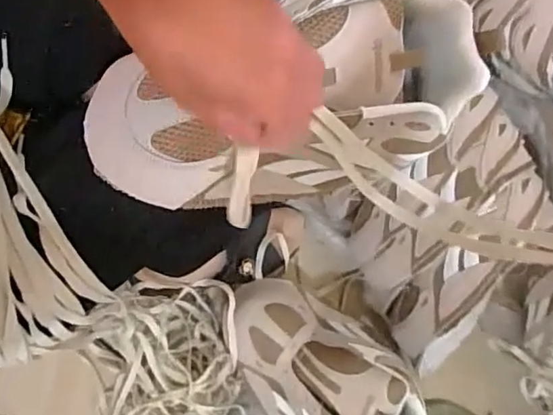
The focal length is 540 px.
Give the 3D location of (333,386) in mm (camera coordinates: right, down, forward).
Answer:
(51, 177, 624)

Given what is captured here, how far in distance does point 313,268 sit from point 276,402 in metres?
0.158

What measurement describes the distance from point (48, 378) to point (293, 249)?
33.7 centimetres

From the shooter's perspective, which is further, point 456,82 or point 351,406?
point 351,406

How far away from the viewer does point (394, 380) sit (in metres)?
0.611

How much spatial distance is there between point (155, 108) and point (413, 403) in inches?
19.80

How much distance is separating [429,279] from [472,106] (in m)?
0.194

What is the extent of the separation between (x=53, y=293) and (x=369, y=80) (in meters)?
0.234

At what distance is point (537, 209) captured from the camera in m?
0.632

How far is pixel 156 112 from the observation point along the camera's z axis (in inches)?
11.89

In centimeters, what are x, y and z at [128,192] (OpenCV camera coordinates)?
(-9.2, -1.0, 32.4)

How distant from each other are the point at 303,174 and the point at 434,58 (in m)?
0.121

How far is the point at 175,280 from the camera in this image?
636 millimetres

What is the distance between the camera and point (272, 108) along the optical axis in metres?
0.254

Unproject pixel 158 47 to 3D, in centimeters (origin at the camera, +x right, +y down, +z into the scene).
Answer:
(-5.3, -7.0, 22.5)

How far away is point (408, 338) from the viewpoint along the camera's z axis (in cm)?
67.6

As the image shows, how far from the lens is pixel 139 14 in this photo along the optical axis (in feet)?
0.707

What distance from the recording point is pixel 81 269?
0.336 m

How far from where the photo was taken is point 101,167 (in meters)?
0.316
